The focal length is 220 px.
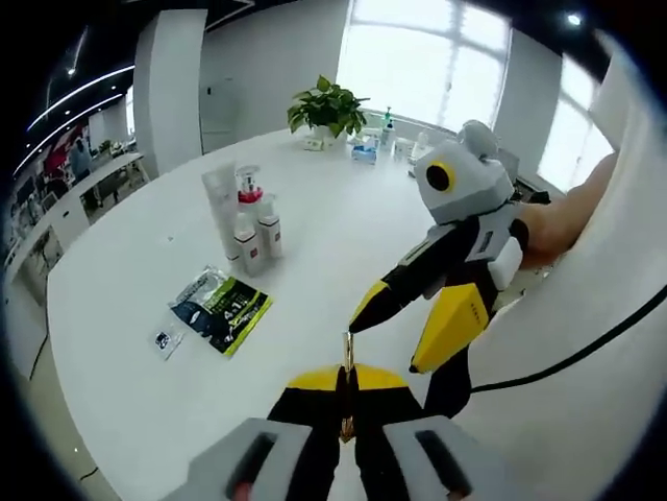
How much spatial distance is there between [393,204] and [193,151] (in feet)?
8.76

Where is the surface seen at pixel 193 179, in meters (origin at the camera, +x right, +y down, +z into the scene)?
(-0.566, -0.321, 0.644)

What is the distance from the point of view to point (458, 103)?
5.101 ft

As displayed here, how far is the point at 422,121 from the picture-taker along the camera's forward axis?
71.23 inches

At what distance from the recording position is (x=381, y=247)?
44.7 cm

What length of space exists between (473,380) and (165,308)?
0.50 metres

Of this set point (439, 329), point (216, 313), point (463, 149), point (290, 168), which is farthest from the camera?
point (290, 168)

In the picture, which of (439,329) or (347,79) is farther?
(347,79)

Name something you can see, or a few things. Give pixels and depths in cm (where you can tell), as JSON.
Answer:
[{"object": "dark-and-green sachet", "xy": [221, 307], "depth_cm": 29.5}, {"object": "white desk", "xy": [136, 303]}, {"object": "small card", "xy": [166, 340], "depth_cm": 23.6}, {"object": "potted plant", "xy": [326, 109], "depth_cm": 78.4}]

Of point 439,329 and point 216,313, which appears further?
point 216,313

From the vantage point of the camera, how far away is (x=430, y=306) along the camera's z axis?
34.8 cm

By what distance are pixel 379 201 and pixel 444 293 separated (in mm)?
532

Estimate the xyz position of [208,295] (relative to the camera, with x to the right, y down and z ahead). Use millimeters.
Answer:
(-217, 51, 306)

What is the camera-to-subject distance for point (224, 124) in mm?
2302

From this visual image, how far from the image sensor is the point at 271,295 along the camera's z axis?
32.9 centimetres

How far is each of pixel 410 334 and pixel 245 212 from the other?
30.3 centimetres

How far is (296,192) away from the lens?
589mm

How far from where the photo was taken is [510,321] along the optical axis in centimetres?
33.2
